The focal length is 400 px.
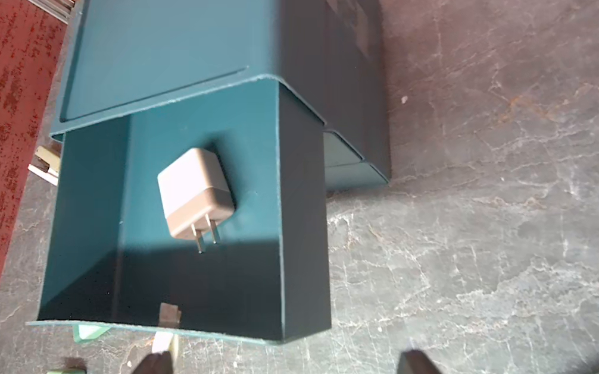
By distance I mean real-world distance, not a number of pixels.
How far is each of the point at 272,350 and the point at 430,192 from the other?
20.8 centimetres

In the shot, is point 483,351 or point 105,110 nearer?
point 105,110

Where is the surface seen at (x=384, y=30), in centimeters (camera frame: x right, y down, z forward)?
(9.0, -15.9, 42.5)

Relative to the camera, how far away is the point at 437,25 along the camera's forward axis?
1.309 ft

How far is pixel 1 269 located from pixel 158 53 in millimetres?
685

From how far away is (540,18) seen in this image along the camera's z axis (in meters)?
0.357

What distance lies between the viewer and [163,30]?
0.802 feet

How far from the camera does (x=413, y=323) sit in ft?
1.163

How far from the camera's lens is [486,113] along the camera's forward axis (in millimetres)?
361

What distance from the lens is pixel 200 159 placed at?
26.3 cm

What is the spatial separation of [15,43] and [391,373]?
829mm

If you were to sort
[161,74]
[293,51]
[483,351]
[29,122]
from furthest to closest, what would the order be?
[29,122] > [483,351] > [161,74] > [293,51]

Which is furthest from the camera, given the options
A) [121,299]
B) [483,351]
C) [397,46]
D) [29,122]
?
[29,122]

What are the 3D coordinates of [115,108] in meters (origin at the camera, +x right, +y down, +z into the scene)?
(-0.116, -0.046, 0.242)

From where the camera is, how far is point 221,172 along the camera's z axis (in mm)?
275

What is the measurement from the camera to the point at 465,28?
38.5cm

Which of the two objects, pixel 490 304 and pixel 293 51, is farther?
pixel 490 304

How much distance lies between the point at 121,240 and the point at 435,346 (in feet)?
0.868

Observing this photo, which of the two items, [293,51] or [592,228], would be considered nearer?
[293,51]

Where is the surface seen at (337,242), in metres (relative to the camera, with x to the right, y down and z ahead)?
(0.036, 0.049, 0.399)

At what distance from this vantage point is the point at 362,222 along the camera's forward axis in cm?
39.2

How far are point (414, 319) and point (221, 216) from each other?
192 millimetres

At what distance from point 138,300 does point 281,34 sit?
20.9 cm
